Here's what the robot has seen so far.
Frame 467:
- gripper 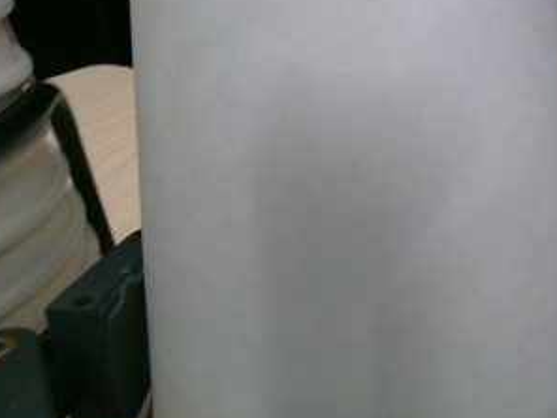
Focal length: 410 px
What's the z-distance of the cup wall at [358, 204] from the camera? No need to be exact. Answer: approximately 0.05 meters
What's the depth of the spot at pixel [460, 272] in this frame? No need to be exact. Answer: approximately 0.05 meters
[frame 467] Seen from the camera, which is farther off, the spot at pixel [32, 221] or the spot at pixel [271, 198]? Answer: the spot at pixel [32, 221]
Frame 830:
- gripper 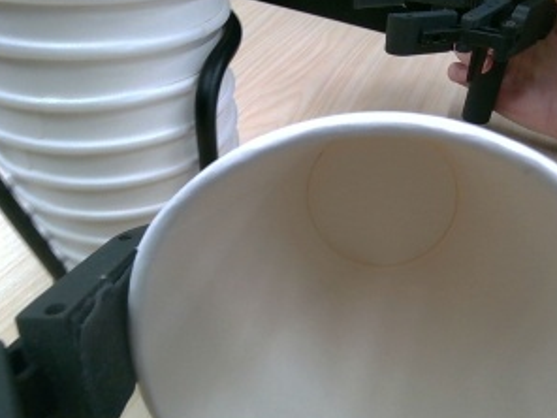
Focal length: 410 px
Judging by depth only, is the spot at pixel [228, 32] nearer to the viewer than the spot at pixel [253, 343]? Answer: no
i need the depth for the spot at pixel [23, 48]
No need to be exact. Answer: approximately 0.10 meters
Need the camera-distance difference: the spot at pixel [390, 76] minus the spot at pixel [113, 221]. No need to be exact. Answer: approximately 0.28 meters
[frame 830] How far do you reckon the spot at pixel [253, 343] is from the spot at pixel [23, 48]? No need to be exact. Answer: approximately 0.09 meters
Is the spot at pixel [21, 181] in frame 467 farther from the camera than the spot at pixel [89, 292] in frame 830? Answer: yes
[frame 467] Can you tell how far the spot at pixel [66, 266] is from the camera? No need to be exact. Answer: approximately 0.11 meters
